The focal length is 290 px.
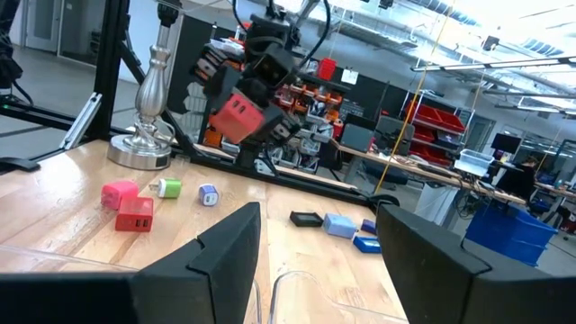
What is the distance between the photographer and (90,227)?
373mm

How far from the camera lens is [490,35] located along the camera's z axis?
4.26 meters

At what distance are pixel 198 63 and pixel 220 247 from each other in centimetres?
40.1

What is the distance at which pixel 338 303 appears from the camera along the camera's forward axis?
14.88 inches

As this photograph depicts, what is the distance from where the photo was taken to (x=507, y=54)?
14.153 feet

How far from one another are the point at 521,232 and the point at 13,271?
3250 millimetres

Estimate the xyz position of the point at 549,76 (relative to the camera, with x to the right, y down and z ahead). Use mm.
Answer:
(4009, -1325, 4434)

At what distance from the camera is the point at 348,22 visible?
4.60m

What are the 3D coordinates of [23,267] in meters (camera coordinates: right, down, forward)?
(-0.265, 0.105, 0.288)

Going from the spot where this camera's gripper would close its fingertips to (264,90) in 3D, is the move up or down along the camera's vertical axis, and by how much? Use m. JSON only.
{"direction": "up", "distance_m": 0.124}

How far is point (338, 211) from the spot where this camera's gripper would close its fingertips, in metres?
0.59

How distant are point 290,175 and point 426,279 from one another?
72.4 cm

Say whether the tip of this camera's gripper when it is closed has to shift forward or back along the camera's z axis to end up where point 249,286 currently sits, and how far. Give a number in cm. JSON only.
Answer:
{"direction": "back", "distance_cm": 2.0}

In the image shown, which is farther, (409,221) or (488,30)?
(488,30)

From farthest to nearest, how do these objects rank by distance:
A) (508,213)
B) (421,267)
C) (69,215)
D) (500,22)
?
(500,22)
(508,213)
(69,215)
(421,267)

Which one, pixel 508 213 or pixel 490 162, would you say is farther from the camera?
pixel 508 213

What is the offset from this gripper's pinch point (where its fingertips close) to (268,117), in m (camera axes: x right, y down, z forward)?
(-0.040, -0.085, 0.315)

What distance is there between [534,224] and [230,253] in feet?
10.81

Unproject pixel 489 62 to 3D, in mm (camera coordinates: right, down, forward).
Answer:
(3052, -1533, 4391)

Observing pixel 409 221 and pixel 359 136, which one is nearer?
pixel 409 221

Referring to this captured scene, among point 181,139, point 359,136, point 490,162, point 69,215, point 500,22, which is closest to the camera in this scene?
point 69,215

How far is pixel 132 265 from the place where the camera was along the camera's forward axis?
33.3cm

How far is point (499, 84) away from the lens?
4.68 metres

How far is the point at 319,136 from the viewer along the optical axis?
2205mm

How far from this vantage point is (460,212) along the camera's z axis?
280.9 cm

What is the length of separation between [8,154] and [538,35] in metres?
5.48

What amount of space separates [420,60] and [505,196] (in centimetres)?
301.8
